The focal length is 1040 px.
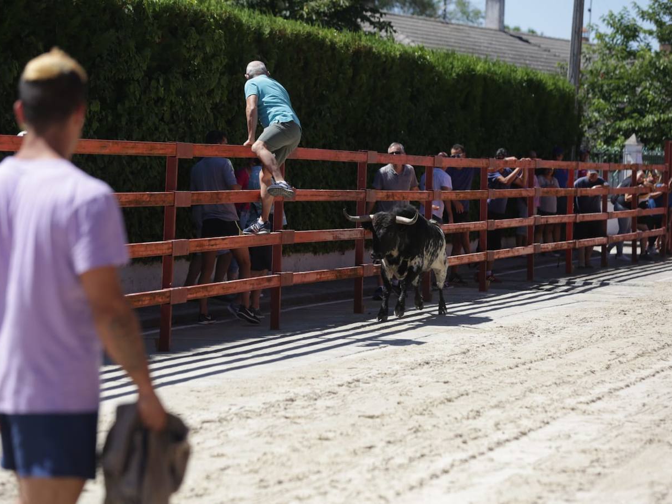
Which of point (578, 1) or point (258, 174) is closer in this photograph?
point (258, 174)

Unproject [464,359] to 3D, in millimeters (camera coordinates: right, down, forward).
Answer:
(1132, 945, 9201)

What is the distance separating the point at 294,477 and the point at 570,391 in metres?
3.13

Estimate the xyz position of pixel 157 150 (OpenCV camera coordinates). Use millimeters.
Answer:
(-1602, -910, 9358)

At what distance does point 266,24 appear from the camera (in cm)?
1383

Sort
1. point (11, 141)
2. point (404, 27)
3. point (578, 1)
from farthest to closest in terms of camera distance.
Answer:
1. point (404, 27)
2. point (578, 1)
3. point (11, 141)

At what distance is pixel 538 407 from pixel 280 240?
4.41 meters

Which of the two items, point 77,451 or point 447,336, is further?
point 447,336

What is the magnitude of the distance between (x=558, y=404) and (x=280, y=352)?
9.74 ft

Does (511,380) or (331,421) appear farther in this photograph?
(511,380)

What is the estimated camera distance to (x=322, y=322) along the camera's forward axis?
11.7 meters

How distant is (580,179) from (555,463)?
45.3 feet

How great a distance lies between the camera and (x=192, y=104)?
41.2 ft

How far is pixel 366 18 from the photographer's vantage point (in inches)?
968

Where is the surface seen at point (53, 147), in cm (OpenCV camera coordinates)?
(-89, -33, 328)

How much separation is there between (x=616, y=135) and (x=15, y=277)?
3178 cm

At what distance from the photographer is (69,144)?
3.32 meters

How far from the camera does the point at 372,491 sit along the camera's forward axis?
17.2 feet

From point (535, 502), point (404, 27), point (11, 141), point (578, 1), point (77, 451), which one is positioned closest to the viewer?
point (77, 451)

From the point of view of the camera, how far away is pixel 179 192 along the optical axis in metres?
9.58

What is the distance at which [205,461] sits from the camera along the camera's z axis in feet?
18.9

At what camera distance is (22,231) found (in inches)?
124

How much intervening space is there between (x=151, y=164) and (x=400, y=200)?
124 inches
